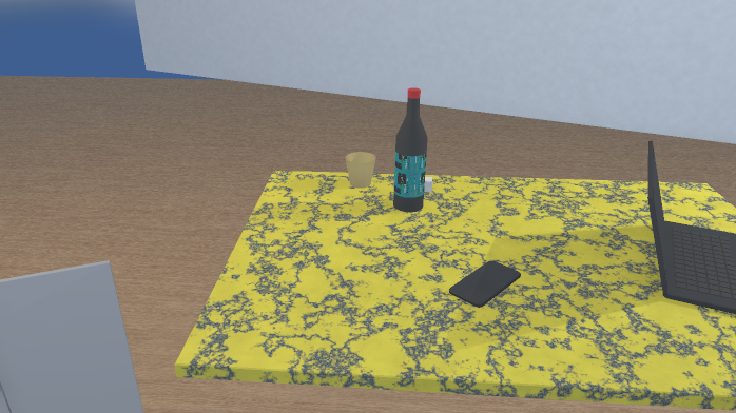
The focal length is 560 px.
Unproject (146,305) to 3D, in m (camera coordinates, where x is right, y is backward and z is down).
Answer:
(-0.954, -2.380, 0.423)

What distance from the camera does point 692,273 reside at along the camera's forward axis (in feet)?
3.805

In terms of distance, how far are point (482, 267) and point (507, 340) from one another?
22.1 centimetres

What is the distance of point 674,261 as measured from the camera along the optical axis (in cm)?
120.0

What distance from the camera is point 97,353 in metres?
1.599

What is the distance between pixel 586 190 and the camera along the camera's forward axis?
1543 mm

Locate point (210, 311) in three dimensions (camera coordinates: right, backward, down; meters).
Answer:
(-0.294, -1.038, 0.196)

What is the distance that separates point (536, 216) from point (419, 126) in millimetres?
369

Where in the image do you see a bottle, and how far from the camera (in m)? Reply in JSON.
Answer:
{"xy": [410, 158], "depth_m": 1.347}

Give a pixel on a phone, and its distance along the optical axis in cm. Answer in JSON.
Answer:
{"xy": [484, 283], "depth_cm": 112.1}

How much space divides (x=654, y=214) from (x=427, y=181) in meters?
0.592

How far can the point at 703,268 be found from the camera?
1178 mm

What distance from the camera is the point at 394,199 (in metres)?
1.423

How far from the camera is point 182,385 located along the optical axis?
1.972m

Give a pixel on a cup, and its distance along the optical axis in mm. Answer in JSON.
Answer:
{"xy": [360, 170], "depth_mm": 1502}

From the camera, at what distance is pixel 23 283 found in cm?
143.1

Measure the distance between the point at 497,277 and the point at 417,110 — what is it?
434 mm

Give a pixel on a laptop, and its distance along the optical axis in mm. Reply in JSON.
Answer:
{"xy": [720, 267], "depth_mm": 1183}
